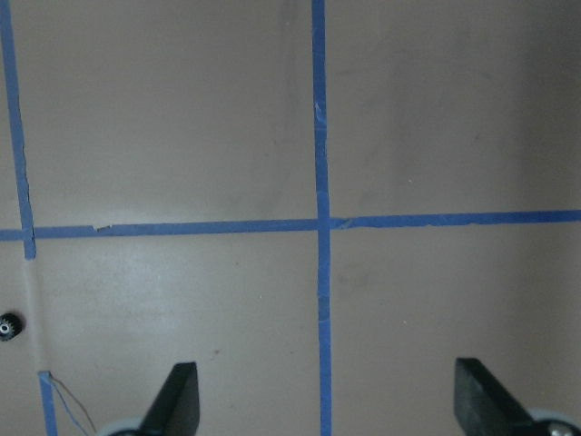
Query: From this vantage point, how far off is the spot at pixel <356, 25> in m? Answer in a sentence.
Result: It's roughly 0.328 m from the lens.
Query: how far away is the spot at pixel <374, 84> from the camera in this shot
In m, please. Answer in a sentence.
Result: The spot at pixel <374, 84> sits about 0.334 m away.
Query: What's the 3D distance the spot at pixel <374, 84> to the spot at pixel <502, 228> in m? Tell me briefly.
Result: Straight line: 0.159 m.
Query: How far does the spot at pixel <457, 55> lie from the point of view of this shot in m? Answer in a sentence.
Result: It's 0.331 m away.
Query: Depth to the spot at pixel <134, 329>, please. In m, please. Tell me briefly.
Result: Roughly 0.364 m from the viewpoint.
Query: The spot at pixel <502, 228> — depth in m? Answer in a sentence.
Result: The spot at pixel <502, 228> sits about 0.350 m away.
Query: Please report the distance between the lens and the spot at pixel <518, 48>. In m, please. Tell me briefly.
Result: 0.330 m from the camera.
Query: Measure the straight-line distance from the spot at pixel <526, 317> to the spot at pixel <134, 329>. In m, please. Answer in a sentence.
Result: They're about 0.337 m apart.
